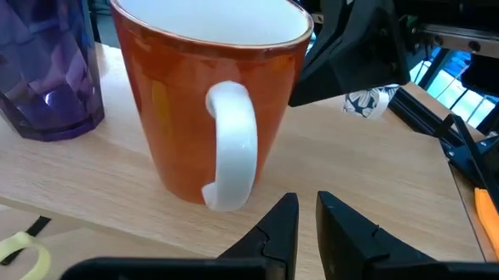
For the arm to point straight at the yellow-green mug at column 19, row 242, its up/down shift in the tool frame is 8.1cm down.
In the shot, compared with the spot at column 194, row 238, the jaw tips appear higher.
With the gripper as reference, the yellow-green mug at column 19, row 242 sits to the left.
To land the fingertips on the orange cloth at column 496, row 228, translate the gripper 32.0cm right, 18.5cm down and 25.1cm forward.
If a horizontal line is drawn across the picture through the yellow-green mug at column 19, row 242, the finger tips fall above it.
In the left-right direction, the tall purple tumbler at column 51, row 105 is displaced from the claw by 16.1cm left.
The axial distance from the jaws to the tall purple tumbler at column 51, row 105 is 8.8cm.
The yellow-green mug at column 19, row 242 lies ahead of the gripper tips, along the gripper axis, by 8.1cm.
